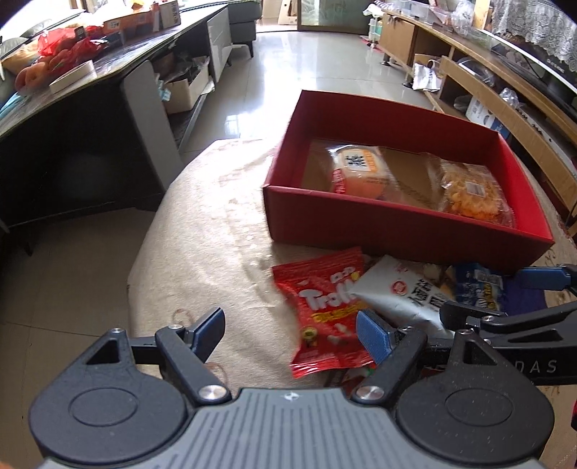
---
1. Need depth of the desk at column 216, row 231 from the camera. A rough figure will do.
25cm
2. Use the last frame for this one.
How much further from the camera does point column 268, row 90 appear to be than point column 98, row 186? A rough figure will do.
58cm
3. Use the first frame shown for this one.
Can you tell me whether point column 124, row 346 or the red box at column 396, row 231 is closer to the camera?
point column 124, row 346
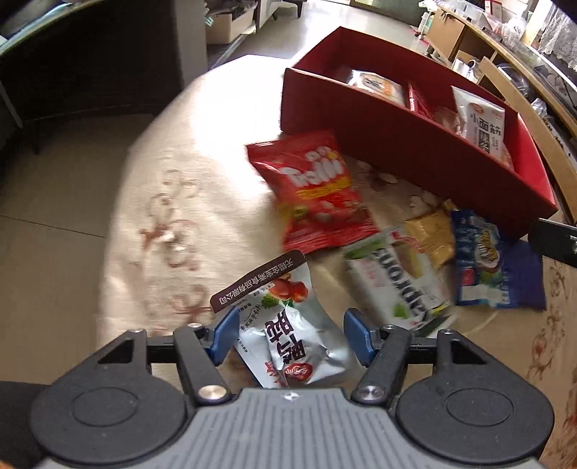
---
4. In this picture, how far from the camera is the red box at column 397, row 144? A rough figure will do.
19cm
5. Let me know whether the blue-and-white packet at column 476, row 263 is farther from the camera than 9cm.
yes
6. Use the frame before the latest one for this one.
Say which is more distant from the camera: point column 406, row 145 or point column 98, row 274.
point column 98, row 274
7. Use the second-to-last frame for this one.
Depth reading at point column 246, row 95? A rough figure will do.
97cm
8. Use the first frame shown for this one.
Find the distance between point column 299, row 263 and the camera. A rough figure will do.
21cm
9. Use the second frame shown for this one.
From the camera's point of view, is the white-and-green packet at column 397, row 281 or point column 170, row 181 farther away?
point column 170, row 181
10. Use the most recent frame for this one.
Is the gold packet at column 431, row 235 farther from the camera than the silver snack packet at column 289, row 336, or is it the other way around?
the gold packet
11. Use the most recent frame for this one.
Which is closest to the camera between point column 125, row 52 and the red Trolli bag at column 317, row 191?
the red Trolli bag at column 317, row 191
